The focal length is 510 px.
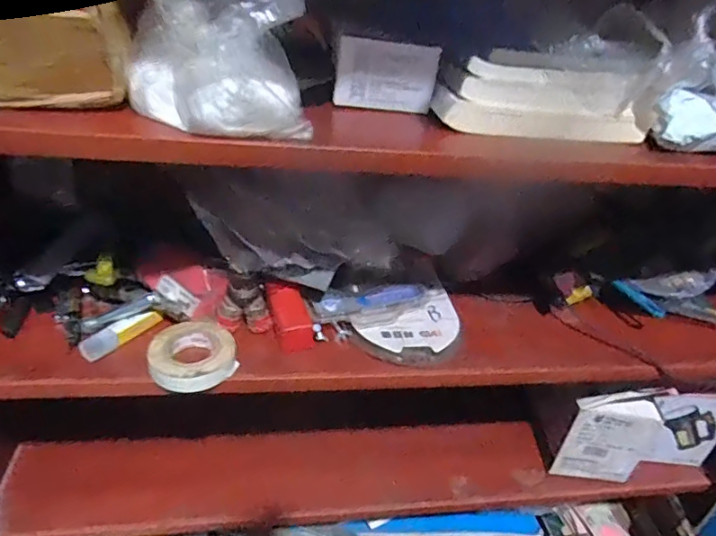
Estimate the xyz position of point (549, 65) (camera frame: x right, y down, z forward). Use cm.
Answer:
(16.6, -17.6, 44.4)

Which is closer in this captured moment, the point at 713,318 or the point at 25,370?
the point at 25,370

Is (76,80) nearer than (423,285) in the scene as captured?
Yes

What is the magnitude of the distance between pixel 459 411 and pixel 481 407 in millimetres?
37

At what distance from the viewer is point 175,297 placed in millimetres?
542

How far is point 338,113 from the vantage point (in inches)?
18.59

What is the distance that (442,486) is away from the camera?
0.708 meters

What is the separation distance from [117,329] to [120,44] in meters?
0.284

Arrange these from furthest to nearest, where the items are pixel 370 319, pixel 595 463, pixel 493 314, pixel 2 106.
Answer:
pixel 595 463 > pixel 493 314 > pixel 370 319 > pixel 2 106

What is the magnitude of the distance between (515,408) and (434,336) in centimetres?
34.8

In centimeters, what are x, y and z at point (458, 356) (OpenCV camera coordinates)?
(11.1, 9.8, 56.6)

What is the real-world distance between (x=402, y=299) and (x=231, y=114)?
31.7 cm

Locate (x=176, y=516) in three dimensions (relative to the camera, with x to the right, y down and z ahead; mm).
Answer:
(-235, 322, 663)

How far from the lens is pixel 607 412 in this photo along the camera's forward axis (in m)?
0.672

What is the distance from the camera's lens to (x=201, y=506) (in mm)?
675

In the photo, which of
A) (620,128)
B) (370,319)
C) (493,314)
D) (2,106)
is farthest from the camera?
(493,314)

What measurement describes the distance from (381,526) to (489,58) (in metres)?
0.672

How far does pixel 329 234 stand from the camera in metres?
0.569

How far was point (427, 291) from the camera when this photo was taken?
634mm

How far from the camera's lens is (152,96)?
382mm

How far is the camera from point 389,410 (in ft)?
2.815

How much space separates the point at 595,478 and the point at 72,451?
713 millimetres

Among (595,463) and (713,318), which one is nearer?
(713,318)
